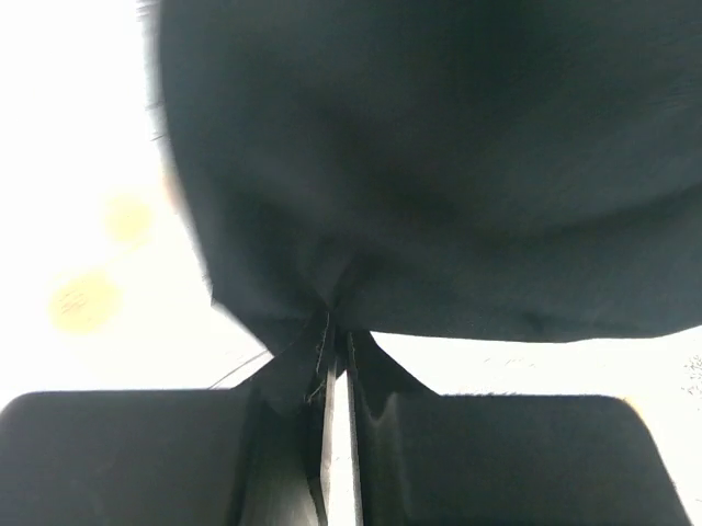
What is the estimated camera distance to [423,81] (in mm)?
143

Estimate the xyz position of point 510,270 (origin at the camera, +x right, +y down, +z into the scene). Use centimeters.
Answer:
(6.6, 0.1, 16.8)

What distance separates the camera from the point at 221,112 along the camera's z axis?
0.465ft

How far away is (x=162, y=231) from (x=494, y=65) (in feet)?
0.425

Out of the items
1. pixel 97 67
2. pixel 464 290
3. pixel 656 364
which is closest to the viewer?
pixel 97 67

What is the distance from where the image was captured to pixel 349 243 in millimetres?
156

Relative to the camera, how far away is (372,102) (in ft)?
0.471

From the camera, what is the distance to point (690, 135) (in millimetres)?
157

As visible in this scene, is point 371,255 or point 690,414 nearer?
point 371,255

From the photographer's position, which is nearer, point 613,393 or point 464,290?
point 464,290

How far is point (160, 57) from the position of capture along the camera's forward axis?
0.136 meters

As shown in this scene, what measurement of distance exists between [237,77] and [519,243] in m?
0.118

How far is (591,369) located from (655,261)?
0.196 ft

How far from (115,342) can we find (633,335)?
225mm

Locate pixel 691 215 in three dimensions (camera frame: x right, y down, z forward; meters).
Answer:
(0.139, -0.021, 0.169)

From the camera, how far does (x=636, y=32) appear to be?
0.142 meters

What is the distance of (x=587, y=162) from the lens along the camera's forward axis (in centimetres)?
15.8

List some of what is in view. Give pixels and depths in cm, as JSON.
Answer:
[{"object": "black cloth", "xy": [329, 318], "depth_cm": 13.1}, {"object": "shirt", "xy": [438, 164], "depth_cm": 15.3}]
